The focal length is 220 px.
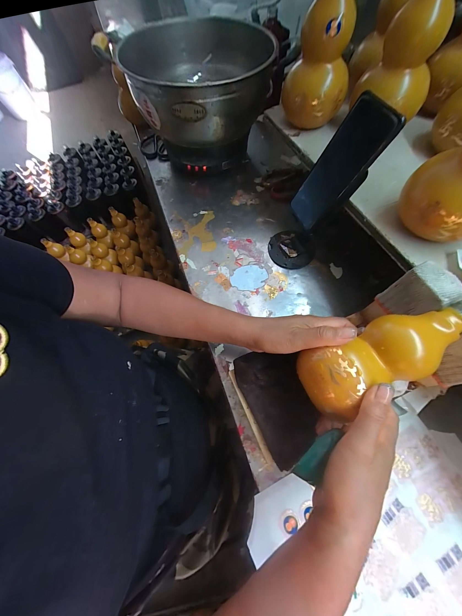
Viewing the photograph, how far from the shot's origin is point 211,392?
40.9cm

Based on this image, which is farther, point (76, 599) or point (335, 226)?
point (335, 226)

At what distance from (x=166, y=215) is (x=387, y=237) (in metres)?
0.427

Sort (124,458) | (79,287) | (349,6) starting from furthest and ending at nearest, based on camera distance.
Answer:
1. (349,6)
2. (79,287)
3. (124,458)

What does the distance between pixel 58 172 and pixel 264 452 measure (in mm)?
1510

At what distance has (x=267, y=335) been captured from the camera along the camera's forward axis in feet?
0.825

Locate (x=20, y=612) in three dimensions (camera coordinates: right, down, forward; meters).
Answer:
(-0.110, 0.159, 0.113)

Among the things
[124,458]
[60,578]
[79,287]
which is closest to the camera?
[60,578]

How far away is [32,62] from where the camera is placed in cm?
169.2

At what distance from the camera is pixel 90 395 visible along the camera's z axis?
188 mm

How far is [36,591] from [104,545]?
4.3 centimetres

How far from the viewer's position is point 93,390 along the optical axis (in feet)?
0.627

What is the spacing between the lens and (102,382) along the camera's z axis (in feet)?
0.659

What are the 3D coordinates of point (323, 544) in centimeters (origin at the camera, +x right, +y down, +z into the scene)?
(7.2, 18.5, 16.9)

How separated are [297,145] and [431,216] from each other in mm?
252

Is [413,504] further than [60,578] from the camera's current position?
Yes

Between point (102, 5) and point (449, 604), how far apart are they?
84.45 inches

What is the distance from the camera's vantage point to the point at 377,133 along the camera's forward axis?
261mm

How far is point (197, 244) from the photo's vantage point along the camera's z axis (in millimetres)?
449

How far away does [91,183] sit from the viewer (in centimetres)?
102.8

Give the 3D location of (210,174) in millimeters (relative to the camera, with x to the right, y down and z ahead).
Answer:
(-49, -325, 525)

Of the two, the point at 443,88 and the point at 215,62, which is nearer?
the point at 443,88

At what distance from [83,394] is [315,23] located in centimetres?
54.6
